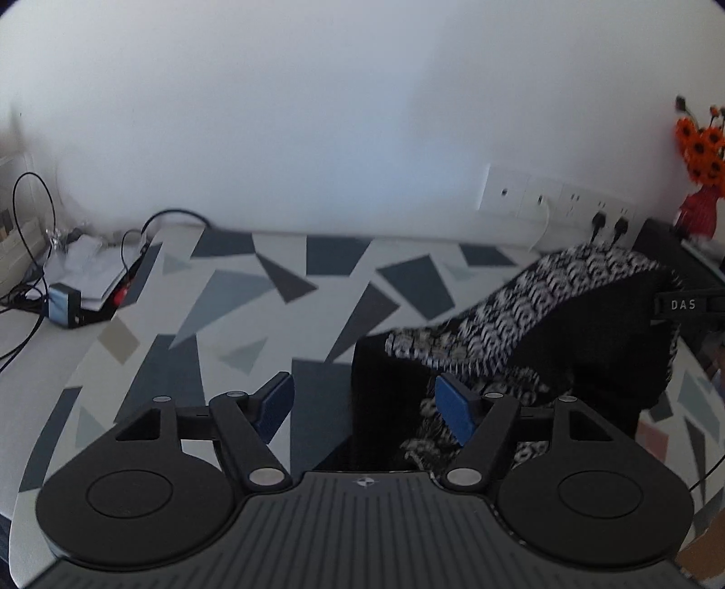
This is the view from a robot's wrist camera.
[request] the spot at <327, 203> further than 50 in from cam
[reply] No.
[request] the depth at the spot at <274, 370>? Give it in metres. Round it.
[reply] 0.34 m.
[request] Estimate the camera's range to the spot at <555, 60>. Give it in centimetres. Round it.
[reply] 41 cm.
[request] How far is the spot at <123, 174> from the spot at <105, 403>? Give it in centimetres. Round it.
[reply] 42 cm.
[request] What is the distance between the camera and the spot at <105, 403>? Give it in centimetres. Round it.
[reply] 27 cm.
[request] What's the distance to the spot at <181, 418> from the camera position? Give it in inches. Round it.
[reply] 3 in.
